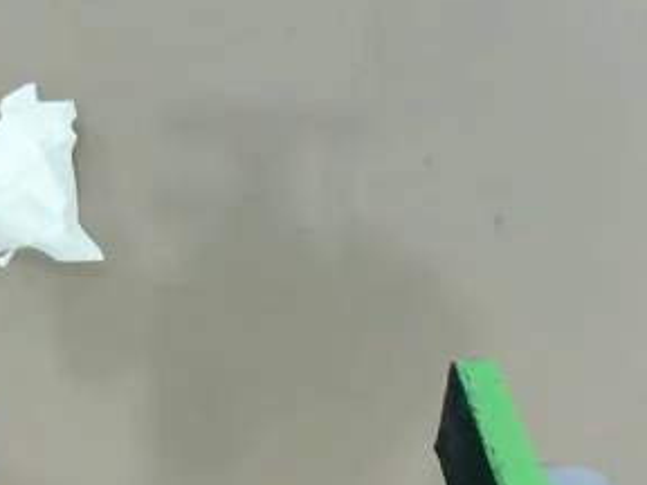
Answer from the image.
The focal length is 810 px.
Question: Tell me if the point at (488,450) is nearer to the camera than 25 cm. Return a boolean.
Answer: True

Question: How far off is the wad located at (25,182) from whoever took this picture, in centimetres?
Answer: 31.0 cm.

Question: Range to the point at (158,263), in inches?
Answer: 13.8 in.

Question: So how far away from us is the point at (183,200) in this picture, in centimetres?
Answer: 35.1 cm.

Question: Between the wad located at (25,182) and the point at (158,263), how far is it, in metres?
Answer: 0.070 m.

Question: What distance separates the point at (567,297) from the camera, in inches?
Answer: 14.5 in.

